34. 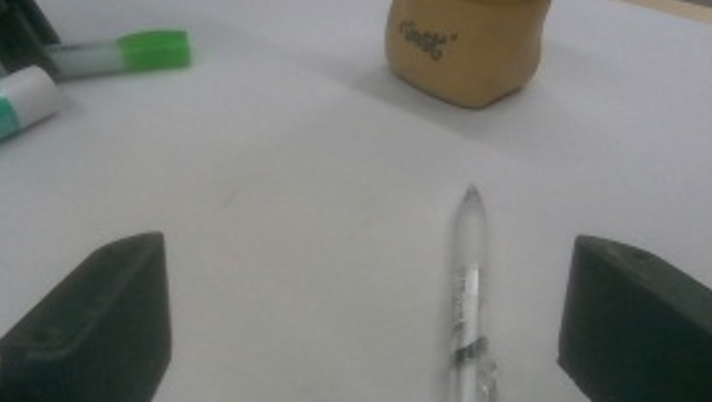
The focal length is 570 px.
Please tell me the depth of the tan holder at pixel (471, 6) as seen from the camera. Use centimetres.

~27.8 cm.

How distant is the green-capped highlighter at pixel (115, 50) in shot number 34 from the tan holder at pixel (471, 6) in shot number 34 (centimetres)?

~20.4 cm.

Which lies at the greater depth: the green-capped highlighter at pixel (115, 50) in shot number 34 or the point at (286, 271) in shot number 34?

The green-capped highlighter at pixel (115, 50) in shot number 34.

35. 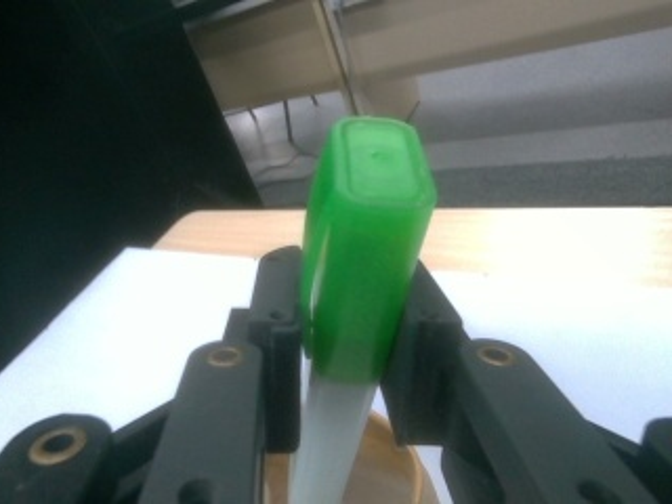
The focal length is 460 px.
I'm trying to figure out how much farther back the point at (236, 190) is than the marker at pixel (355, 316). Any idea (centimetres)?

~129.2 cm.

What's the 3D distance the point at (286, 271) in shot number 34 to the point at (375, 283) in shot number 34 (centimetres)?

~3.4 cm.

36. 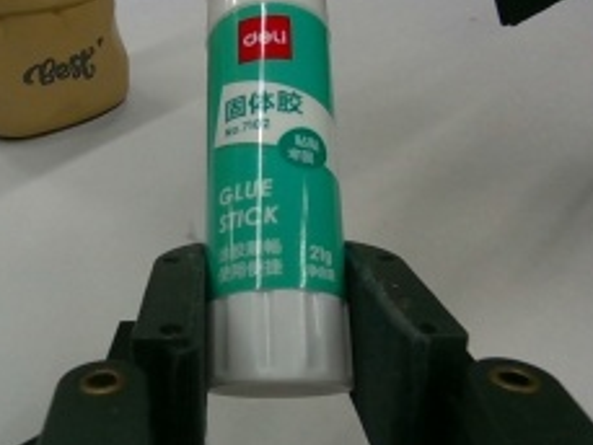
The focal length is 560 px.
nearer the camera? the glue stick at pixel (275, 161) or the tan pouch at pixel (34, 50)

The glue stick.

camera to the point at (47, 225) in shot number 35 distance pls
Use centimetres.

~102.8 cm.

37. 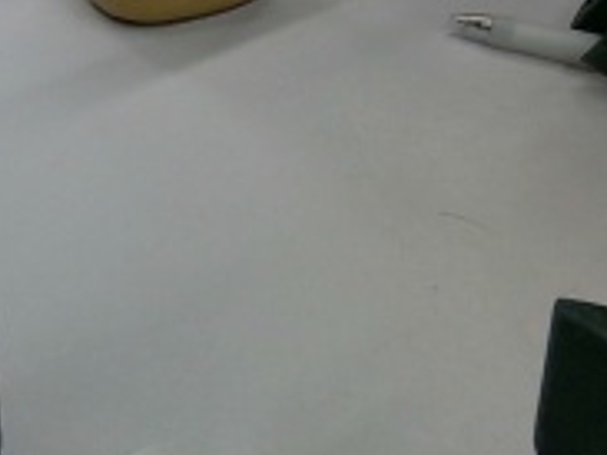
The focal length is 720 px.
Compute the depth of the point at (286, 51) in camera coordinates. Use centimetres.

~28.4 cm.

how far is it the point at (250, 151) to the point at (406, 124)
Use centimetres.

~5.7 cm.

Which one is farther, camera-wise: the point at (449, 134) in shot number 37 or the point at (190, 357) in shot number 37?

The point at (449, 134) in shot number 37.

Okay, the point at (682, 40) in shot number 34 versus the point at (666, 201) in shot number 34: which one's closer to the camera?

The point at (666, 201) in shot number 34.

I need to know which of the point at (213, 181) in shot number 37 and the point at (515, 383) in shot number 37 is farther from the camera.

The point at (213, 181) in shot number 37.

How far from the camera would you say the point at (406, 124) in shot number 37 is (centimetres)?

~26.0 cm.

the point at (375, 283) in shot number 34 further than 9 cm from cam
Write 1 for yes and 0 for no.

1

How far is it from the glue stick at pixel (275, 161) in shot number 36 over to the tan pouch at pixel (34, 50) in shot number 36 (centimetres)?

~19.0 cm.

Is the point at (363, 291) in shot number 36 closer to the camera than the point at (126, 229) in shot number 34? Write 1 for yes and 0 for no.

1

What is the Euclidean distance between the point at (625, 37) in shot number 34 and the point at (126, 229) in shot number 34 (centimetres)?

~34.1 cm.

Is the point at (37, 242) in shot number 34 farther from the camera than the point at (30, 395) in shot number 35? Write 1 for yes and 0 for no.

0

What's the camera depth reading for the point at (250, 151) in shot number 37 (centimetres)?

~24.0 cm.

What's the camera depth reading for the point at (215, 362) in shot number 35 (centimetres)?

~6.9 cm.

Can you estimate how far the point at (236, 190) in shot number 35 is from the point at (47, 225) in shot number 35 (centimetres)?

~53.0 cm.

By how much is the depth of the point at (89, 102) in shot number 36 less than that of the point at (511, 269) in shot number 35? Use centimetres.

7.6 cm.

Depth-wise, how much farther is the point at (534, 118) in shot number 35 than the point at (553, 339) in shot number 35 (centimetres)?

~157.6 cm.

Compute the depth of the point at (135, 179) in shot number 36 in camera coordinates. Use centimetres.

~24.3 cm.

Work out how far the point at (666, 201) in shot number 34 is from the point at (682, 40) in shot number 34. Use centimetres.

~18.8 cm.

